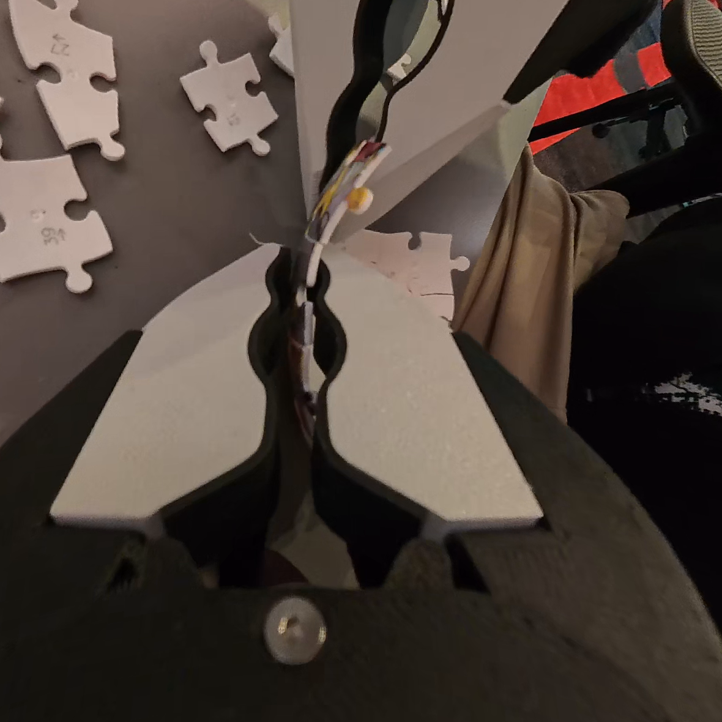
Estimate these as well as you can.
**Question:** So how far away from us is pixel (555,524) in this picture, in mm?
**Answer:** 70 mm.

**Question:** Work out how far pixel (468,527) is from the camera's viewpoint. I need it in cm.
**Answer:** 6.8 cm.

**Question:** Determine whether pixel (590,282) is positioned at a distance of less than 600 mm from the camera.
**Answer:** Yes.

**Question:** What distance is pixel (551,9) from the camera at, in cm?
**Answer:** 9.1 cm.

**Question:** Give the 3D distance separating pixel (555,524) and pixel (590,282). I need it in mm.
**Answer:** 317 mm.

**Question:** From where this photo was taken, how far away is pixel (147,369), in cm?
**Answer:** 8.2 cm.

